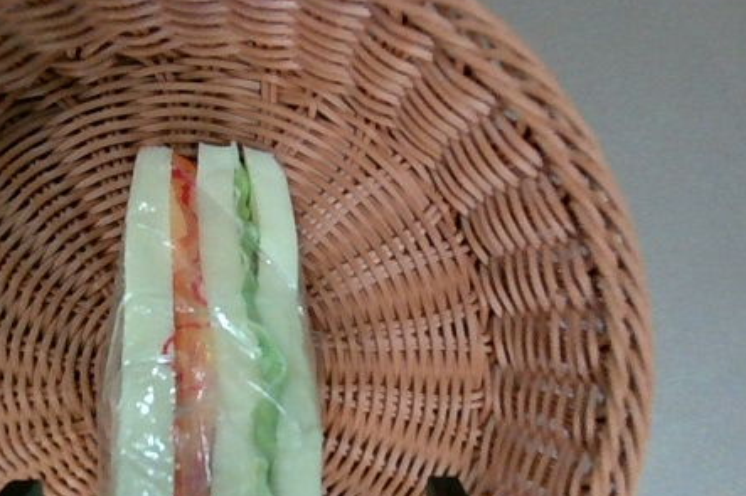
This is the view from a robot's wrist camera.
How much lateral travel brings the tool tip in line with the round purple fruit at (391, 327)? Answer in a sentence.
No round purple fruit in view, so I can't say.

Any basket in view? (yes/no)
yes

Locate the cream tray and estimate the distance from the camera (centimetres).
No cream tray in view, so I can't say.

